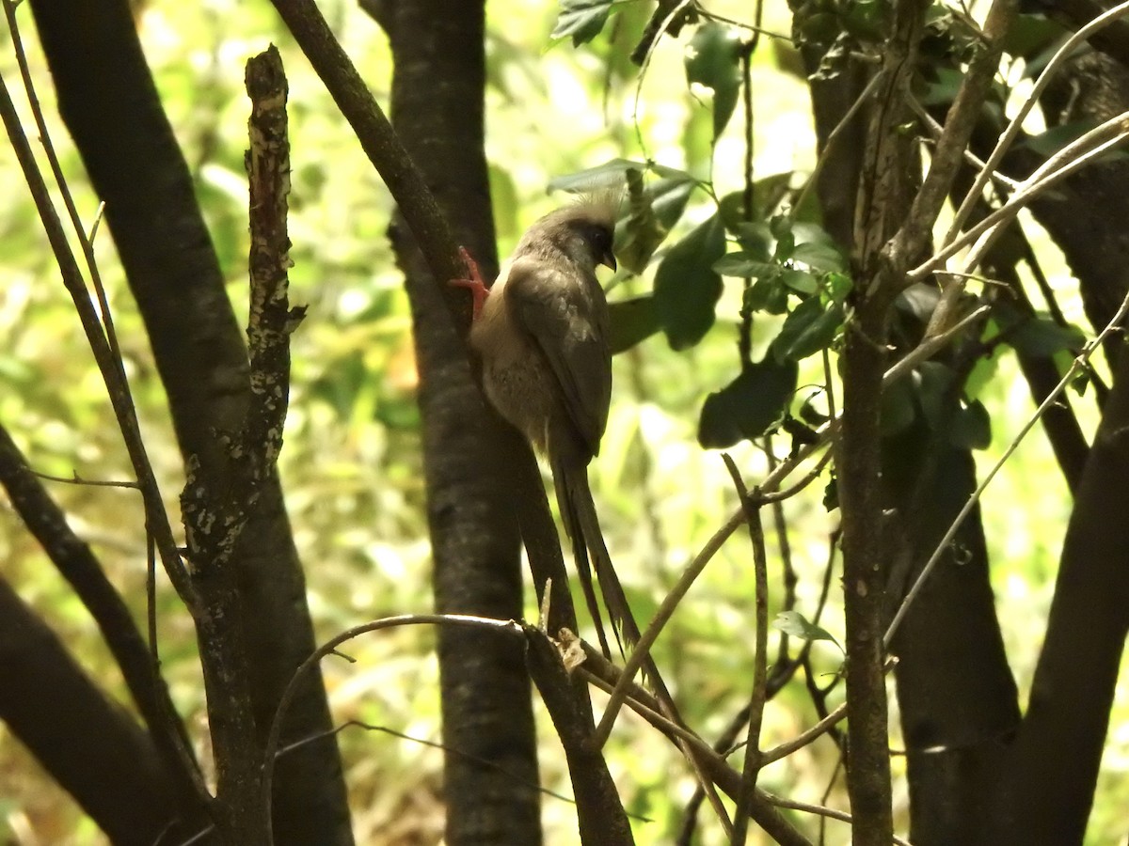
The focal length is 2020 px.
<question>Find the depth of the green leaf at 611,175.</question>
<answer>100.2 cm or so.</answer>
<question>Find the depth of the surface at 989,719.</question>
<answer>99.4 cm or so.</answer>
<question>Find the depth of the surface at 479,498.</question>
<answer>108.1 cm or so.</answer>
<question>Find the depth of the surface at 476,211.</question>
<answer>112.6 cm or so.</answer>
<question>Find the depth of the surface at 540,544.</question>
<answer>89.8 cm or so.</answer>
